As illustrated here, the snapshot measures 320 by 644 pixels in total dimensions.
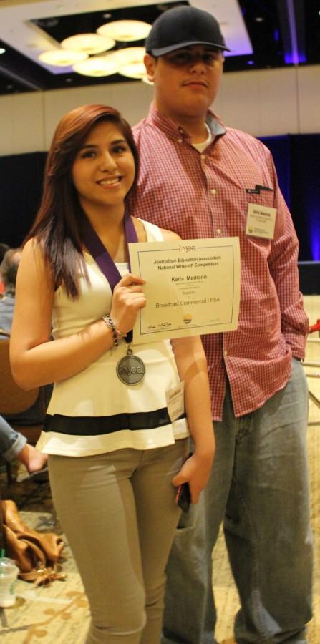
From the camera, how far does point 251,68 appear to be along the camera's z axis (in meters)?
12.5

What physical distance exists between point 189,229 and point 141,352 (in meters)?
0.45

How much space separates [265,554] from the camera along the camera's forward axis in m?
1.90

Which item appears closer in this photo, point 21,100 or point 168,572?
point 168,572

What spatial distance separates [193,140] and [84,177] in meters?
0.50

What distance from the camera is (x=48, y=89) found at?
533 inches

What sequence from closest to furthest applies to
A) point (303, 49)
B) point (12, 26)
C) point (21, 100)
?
point (12, 26) → point (303, 49) → point (21, 100)

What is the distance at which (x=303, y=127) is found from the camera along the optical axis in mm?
12578

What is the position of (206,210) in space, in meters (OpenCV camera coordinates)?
(0.12, -0.28, 1.74)

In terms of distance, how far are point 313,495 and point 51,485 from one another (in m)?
2.25

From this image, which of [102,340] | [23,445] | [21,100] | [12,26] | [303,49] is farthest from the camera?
[21,100]

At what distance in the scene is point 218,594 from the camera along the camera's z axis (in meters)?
2.50

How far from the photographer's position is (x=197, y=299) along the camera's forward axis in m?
1.44

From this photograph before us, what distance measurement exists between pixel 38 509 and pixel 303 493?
1796 millimetres

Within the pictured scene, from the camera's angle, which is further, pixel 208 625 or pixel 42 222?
pixel 208 625

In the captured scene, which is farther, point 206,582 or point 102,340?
point 206,582

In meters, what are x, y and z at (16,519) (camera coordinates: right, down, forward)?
(-0.57, 0.79, 2.81)

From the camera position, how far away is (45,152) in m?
13.5

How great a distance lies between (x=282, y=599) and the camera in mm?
1899

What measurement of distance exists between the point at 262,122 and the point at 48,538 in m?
11.2

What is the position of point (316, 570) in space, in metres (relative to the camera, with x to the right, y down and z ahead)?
(0.58, 0.93, 2.61)

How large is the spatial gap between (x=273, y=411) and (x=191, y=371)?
0.44 m

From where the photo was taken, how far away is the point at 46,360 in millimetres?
1311
